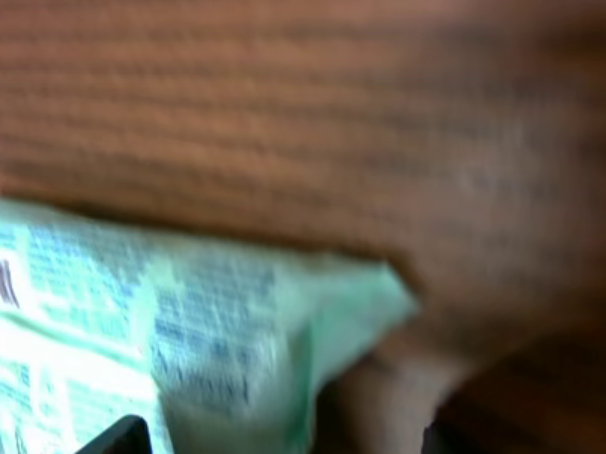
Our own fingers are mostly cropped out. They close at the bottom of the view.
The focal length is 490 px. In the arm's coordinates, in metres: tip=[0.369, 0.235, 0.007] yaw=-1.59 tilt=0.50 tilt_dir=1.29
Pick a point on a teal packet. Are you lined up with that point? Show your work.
Teal packet: at (185, 331)
Where the gripper would land: (290, 442)
Gap right in the picture ≈ -0.022 m
Gap up in the picture ≈ 0.019 m
Picture right, in the arm's axes = (cos(yaw), sin(yaw)) = (cos(-1.59), sin(-1.59)) = (-0.019, -1.000)
Picture up, in the arm's axes = (-sin(yaw), cos(yaw)) = (1.000, -0.019)
Move = gap right * picture right + gap up * picture up = -0.022 * (-0.019, -1.000) + 0.019 * (1.000, -0.019) = (0.019, 0.022) m
New position = tip + move = (0.369, 0.235) + (0.019, 0.022) = (0.388, 0.257) m
Distance to move = sqrt(0.019^2 + 0.022^2) = 0.029 m
Lined up (within 0.02 m)? 0.029 >= 0.02, so no
